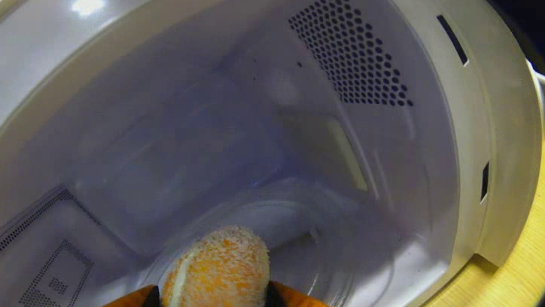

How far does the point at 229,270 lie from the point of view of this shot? ~10.6 centimetres.
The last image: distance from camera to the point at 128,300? ~8.2 centimetres.
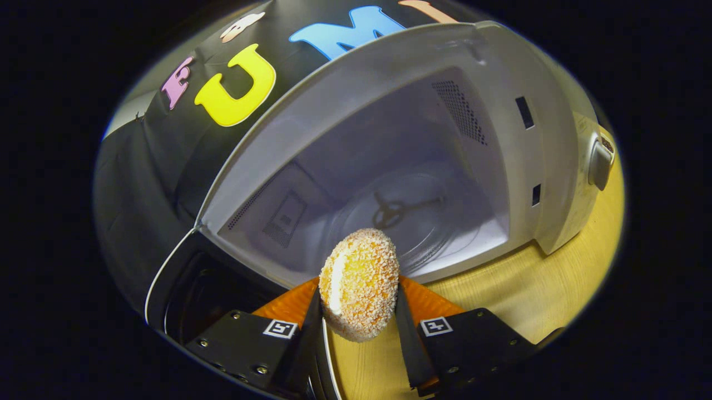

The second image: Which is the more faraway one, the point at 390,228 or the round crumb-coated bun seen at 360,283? The point at 390,228.
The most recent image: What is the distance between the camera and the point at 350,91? ~6.8 centimetres.
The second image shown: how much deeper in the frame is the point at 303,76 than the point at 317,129 ~26.9 centimetres.
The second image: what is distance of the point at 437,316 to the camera ~7.1 centimetres.
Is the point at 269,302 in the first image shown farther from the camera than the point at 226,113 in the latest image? No.
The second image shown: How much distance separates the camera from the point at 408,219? ~23.2 centimetres.
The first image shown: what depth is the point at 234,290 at ~9.9 centimetres.
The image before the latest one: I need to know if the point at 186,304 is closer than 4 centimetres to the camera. No.
